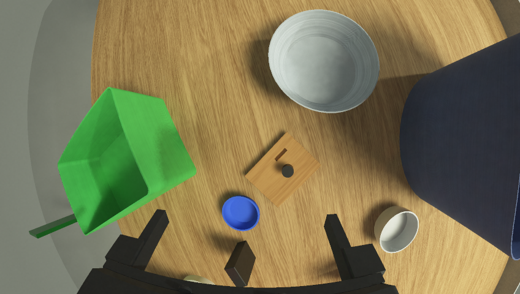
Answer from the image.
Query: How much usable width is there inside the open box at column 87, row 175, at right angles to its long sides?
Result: 0.145 metres.
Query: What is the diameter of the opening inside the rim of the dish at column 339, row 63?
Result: 0.138 metres.
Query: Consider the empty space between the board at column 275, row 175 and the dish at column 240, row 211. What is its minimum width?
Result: 0.017 metres.
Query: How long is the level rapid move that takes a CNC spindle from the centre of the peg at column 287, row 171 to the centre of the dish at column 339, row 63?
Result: 0.152 metres.
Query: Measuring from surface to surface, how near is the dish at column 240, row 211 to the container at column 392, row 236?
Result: 0.186 metres.
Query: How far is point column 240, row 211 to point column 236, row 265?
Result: 0.087 metres.
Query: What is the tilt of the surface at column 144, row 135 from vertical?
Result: 0 degrees.
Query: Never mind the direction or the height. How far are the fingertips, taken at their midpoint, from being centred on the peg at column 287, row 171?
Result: 0.022 metres.
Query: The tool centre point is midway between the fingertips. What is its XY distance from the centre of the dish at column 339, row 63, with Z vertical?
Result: 0.160 metres.
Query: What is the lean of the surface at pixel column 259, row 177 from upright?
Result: 90 degrees.
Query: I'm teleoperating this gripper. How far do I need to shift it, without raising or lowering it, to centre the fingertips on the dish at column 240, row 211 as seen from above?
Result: 0.083 metres.
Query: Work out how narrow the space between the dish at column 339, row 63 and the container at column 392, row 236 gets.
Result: 0.170 metres.
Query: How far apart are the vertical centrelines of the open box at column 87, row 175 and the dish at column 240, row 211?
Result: 0.221 metres.
